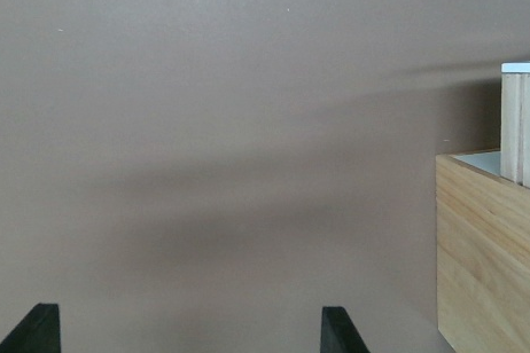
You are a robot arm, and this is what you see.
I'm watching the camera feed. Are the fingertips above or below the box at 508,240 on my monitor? below
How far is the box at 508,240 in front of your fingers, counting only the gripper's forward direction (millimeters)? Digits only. 268
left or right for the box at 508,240 right
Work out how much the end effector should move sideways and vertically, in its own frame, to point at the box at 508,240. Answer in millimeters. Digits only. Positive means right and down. (295, 54)
